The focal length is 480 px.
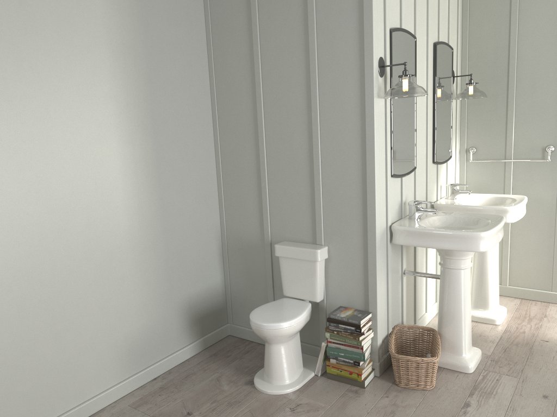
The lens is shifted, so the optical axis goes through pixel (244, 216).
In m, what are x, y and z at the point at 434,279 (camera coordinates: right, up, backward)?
(1.46, -0.49, -3.70)

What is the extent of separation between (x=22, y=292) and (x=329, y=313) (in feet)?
5.84

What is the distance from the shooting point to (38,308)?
2413 millimetres

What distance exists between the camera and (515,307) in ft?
12.4

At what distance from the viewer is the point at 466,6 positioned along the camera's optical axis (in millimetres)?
3800

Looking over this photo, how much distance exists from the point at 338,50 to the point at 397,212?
1.05 m

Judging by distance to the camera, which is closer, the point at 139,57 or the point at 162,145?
the point at 139,57

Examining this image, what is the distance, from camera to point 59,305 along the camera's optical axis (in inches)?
98.4

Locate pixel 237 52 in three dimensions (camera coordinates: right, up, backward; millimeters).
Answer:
(-47, 1056, -3108)

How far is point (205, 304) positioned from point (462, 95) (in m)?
2.47

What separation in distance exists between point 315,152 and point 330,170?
140 mm

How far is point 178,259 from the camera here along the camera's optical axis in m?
3.16

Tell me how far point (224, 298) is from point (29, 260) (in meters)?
1.56

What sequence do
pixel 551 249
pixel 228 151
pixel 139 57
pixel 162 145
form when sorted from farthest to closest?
pixel 551 249, pixel 228 151, pixel 162 145, pixel 139 57

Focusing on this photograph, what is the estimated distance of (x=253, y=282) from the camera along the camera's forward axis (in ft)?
11.1

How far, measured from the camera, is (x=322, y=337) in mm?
3093

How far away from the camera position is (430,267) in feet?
11.8

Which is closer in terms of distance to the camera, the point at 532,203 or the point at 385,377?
the point at 385,377

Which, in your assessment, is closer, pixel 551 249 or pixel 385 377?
pixel 385 377

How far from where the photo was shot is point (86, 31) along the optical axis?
2.52 m

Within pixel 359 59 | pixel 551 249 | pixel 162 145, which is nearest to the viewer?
pixel 359 59

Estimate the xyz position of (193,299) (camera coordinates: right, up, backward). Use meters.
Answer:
(-0.35, -0.58, -3.30)

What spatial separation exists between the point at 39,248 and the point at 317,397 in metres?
1.70
